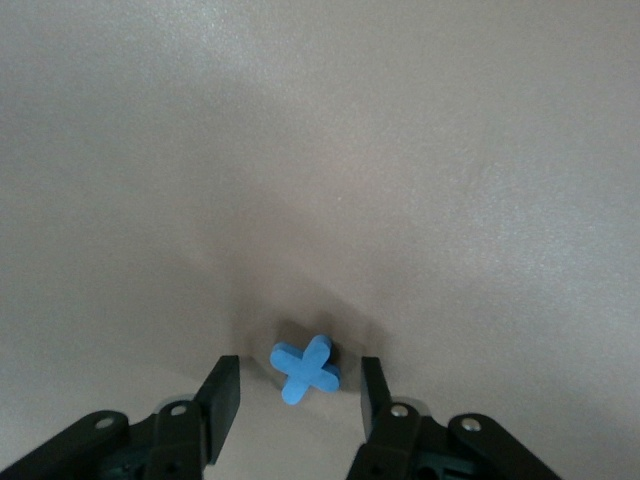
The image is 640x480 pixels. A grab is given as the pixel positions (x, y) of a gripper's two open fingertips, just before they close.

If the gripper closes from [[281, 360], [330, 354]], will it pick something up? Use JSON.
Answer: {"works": false, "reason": "too_narrow"}

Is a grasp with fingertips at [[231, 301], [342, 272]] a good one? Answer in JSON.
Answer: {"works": false, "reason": "misses"}

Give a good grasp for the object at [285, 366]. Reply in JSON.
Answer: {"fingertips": [[253, 374], [362, 350]]}

